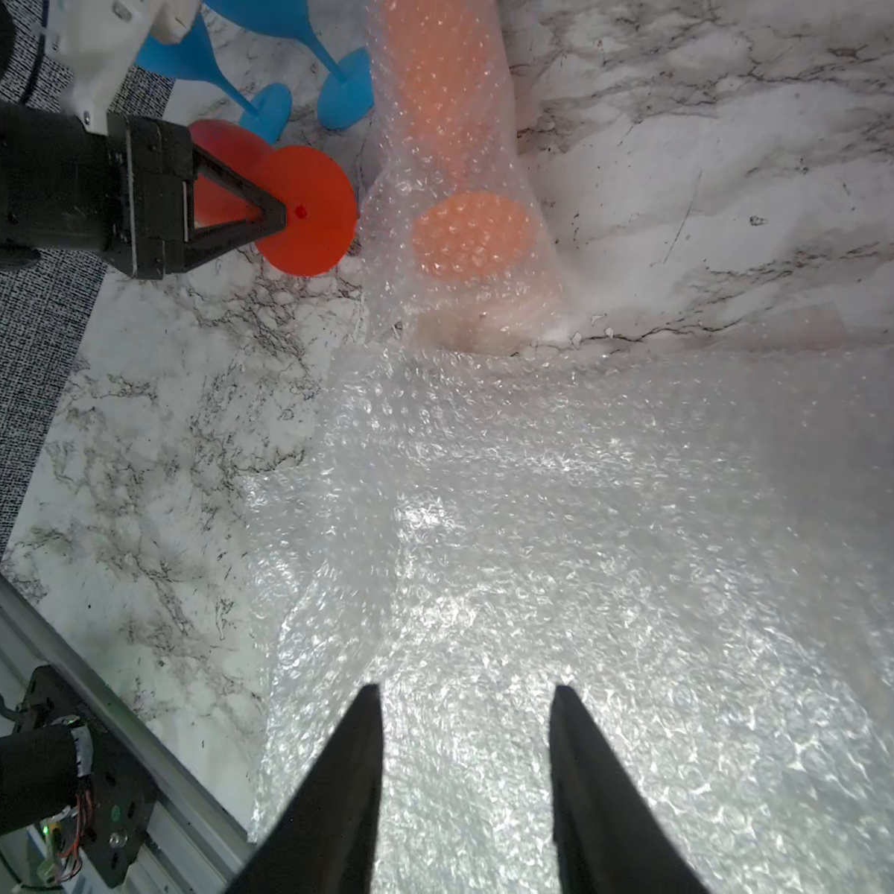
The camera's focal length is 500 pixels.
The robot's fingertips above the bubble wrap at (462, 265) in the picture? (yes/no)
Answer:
No.
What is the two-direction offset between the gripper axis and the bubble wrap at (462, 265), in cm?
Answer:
It's 0.4 centimeters to the left and 4.3 centimeters up.
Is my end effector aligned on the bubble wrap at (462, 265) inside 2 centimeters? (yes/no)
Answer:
no
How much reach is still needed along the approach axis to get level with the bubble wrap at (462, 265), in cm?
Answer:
It's 21.5 centimeters.
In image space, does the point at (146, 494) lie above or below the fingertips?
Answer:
The point at (146, 494) appears above the fingertips in the 2D image.
